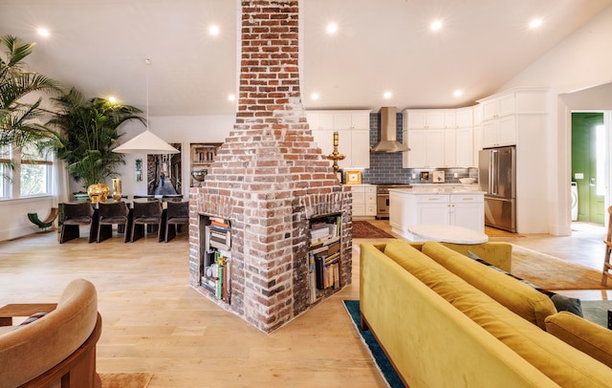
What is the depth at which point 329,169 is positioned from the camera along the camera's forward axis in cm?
278

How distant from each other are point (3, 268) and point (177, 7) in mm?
4284

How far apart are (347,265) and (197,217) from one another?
1662 mm

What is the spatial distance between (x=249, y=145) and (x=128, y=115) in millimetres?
6314

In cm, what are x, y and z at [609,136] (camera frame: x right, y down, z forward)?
(655, -125, 605)

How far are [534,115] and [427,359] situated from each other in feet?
19.8

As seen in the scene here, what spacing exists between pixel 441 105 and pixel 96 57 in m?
7.59

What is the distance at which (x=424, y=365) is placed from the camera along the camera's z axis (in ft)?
4.07

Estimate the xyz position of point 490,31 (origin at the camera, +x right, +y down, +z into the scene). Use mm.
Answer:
(3200, -2834, 4871)

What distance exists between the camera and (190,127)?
744 cm

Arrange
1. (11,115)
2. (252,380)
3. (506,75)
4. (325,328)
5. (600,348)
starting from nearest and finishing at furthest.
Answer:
(600,348), (252,380), (325,328), (11,115), (506,75)

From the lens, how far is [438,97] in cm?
674

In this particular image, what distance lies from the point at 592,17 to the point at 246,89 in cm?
587

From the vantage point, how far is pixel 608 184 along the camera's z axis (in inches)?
238

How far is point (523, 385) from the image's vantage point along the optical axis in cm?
73

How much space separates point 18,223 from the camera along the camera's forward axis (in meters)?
5.30

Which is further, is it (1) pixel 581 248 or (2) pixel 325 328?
(1) pixel 581 248

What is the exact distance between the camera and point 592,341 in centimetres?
88

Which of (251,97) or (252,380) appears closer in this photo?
(252,380)

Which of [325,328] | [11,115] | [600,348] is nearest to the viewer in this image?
[600,348]

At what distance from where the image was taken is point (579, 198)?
6.64 metres

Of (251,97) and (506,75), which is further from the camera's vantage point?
(506,75)

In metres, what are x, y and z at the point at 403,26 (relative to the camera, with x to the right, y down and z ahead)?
(1.65, -2.85, 4.76)
